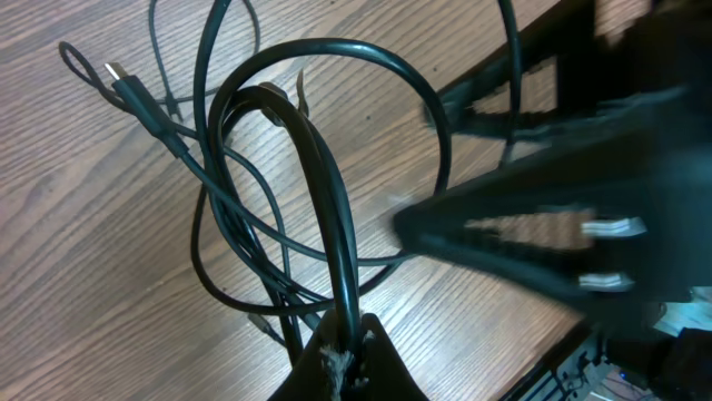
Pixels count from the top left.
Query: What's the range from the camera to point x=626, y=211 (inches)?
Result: 3.2
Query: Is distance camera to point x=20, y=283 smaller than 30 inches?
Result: Yes
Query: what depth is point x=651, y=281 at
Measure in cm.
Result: 9.1
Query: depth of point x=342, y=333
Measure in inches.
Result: 3.1
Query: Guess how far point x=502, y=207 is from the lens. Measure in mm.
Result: 98
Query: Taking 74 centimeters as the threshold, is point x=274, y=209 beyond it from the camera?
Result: No
